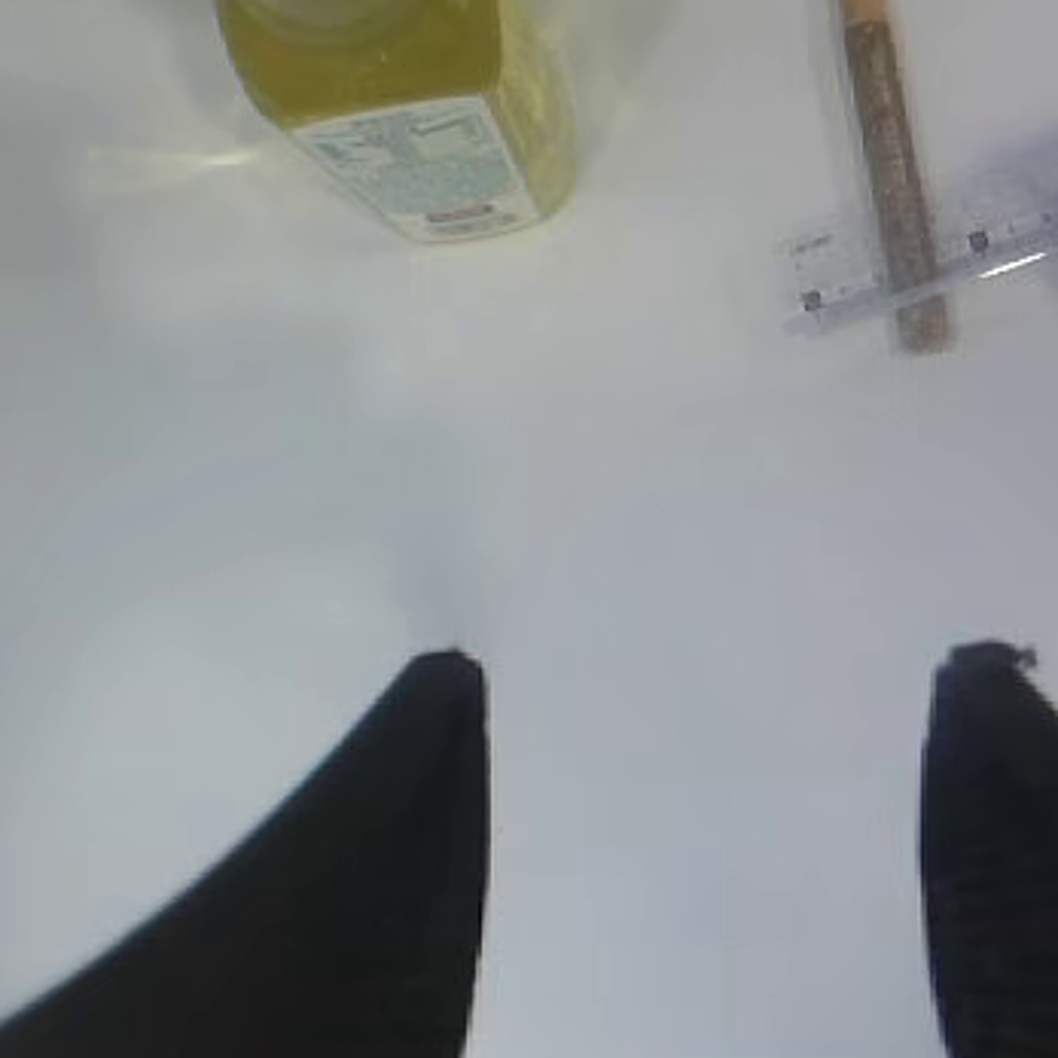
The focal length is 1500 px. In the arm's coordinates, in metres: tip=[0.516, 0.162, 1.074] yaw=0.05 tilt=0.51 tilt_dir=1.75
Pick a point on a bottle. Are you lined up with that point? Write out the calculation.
Bottle: at (379, 35)
Spot straight below the gripper: (766, 625)
Gap right in the image ≈ -0.075 m
Gap up in the image ≈ 0.121 m
Image right, in the arm's axes = (cos(yaw), sin(yaw)) = (cos(0.05), sin(0.05)) = (0.999, 0.050)
Image up, in the arm's axes = (-sin(yaw), cos(yaw)) = (-0.050, 0.999)
Move = gap right * image right + gap up * image up = -0.075 * (0.999, 0.050) + 0.121 * (-0.050, 0.999) = (-0.081, 0.117) m
Target = tip + move = (0.516, 0.162) + (-0.081, 0.117) = (0.435, 0.279) m
Length of the move = sqrt((-0.081)^2 + 0.117^2) = 0.142 m
Lined up (within 0.02 m)? 0.142 >= 0.02, so no
